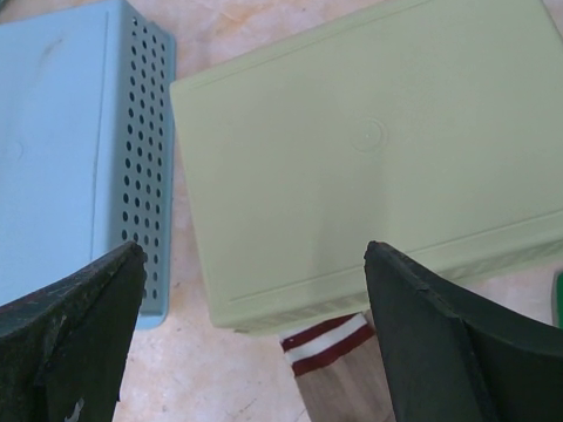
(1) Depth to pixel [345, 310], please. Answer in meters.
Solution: Maybe 0.339 m.
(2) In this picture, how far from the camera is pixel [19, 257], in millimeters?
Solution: Approximately 352 mm.
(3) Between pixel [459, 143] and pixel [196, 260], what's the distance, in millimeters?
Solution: That's roughly 237 mm.
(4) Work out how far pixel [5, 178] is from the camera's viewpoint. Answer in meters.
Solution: 0.370 m or so.
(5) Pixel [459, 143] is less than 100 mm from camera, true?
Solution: no
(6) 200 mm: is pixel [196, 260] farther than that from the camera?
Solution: yes
